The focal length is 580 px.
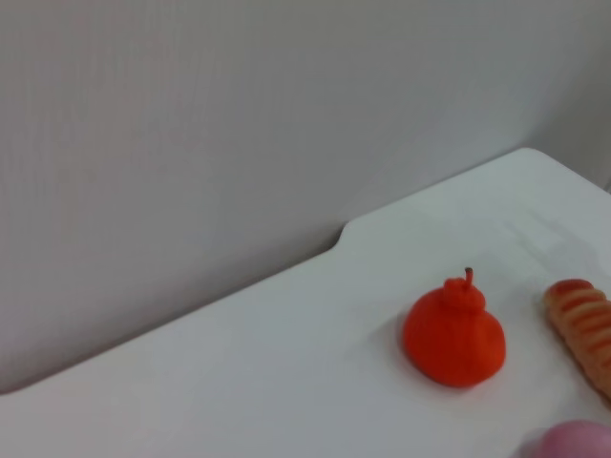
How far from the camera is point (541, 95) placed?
76.4 cm

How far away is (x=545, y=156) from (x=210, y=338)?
1.937 feet

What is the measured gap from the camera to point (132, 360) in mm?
437

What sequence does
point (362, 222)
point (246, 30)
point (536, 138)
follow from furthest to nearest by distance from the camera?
1. point (536, 138)
2. point (362, 222)
3. point (246, 30)

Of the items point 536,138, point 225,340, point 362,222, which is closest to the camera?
point 225,340

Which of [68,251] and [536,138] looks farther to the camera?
[536,138]

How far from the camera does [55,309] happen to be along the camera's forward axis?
412mm

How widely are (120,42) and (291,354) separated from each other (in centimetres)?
26.8

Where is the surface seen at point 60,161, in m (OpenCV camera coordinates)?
(-0.139, -0.041, 0.341)

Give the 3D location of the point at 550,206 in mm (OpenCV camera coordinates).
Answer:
(311, -31, 727)

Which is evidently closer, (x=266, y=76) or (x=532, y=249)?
(x=266, y=76)

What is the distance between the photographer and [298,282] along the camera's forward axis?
53.6 cm

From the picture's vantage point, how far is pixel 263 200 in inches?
19.59

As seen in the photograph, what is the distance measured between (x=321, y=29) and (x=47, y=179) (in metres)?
0.21

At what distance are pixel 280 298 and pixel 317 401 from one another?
10.7 cm

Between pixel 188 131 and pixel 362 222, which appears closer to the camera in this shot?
pixel 188 131

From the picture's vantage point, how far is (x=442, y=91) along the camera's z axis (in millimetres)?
586

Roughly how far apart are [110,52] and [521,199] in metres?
0.56

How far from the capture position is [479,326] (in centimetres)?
46.5

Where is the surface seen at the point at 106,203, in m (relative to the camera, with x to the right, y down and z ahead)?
(-0.126, -0.018, 0.383)

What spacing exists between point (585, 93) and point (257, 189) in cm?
62.6

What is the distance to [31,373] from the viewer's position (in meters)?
0.43

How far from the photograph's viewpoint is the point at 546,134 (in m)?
0.86
